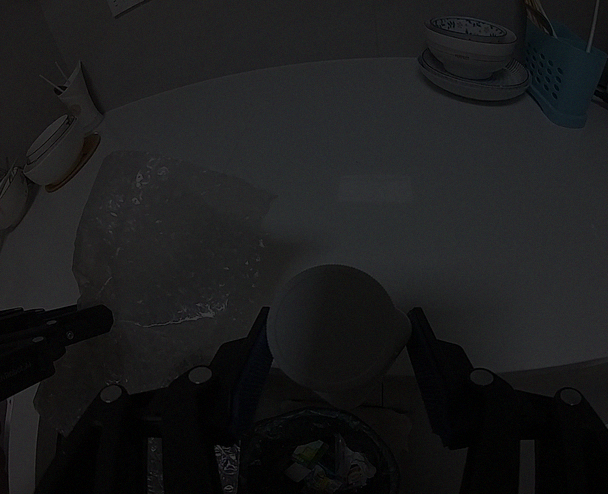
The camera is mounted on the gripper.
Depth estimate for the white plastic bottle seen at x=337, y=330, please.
8.3 cm.
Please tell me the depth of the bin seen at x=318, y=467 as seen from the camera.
59.5 cm.
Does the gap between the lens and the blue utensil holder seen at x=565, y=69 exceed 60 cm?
No.
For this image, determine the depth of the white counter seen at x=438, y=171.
31.8 cm.
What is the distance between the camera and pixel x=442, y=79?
36.8 cm.
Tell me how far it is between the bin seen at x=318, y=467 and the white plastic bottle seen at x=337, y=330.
70.4 cm.
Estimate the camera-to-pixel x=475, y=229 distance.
27.0 cm.
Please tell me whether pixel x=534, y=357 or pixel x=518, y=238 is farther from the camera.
Pixel x=518, y=238.
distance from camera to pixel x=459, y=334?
22.2 cm.
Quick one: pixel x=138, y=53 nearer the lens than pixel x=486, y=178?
No.
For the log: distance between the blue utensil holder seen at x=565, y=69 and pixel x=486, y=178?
22.3 cm.
